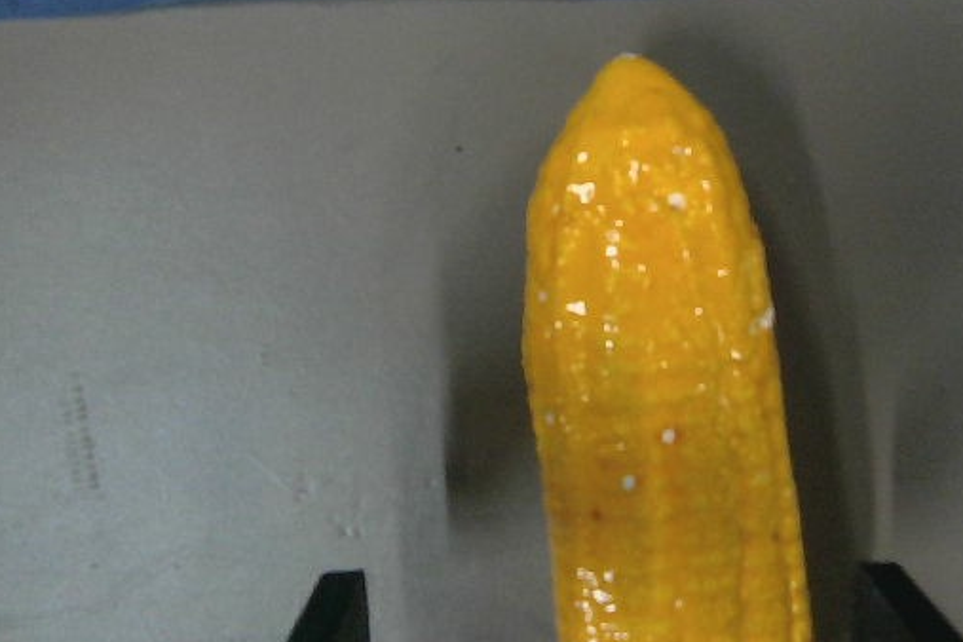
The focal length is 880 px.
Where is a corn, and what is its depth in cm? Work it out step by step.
Position in the image: (652, 367)
Edge pixels: (531, 414), (779, 388)
Apparent size = sqrt((779 - 531)**2 + (414 - 388)**2) = 249 px
Real size ~ 3.8 cm
Distance = focal length * real size / apparent size = 880 * 3.8 / 249 = 13.4 cm
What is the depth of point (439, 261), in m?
0.16
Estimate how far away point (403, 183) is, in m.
0.16
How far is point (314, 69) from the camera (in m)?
0.15
